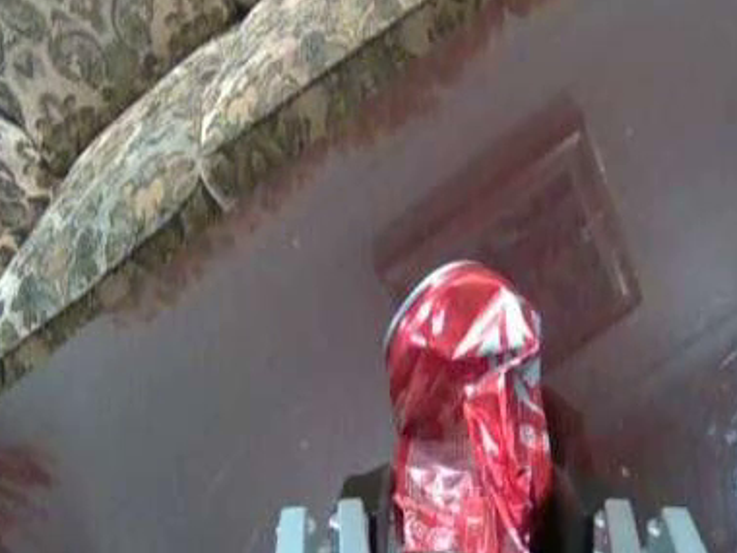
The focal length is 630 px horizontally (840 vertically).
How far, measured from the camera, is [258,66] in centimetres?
101.1

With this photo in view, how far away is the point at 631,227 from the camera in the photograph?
0.976 feet

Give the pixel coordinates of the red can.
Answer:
(466, 418)

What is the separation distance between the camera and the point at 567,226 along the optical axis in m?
0.328

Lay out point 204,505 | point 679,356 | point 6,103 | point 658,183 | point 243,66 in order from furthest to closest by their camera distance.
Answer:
point 6,103, point 243,66, point 204,505, point 658,183, point 679,356

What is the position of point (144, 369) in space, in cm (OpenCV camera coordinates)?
(-17.6, 5.6, 52.3)

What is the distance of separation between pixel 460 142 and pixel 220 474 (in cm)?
23.0

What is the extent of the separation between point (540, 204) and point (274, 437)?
0.606ft

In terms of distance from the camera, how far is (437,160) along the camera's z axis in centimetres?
45.1

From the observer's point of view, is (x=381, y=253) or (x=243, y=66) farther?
(x=243, y=66)

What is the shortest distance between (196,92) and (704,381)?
115.1cm

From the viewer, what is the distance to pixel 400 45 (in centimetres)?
90.1

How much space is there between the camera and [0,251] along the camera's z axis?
4.289 ft

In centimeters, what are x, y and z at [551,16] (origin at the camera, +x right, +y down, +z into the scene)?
(14.3, -15.2, 47.9)

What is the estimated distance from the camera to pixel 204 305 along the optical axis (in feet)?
1.727

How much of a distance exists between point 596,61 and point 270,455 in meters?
0.279

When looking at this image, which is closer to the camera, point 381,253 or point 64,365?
point 381,253

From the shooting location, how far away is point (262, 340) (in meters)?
0.447
